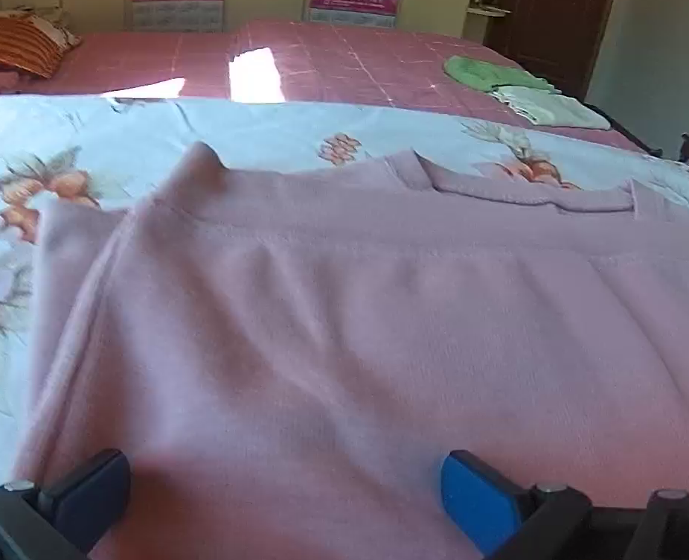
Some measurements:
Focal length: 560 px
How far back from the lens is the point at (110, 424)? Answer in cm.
14.8

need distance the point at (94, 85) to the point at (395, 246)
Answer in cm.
129.8

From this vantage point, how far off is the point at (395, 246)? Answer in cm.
24.2

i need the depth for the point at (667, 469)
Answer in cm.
16.3

